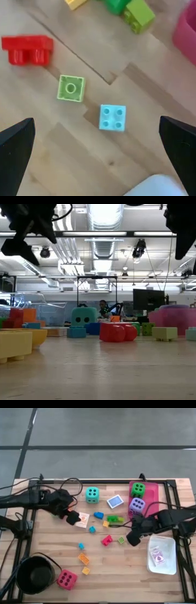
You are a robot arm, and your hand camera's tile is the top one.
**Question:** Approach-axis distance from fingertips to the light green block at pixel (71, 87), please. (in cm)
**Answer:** approx. 12.8cm

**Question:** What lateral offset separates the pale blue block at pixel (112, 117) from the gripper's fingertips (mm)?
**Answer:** 24mm to the right

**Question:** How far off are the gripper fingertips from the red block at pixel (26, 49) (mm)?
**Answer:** approx. 172mm

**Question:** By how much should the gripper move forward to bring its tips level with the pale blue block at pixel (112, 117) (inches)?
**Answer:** approx. 4.1in

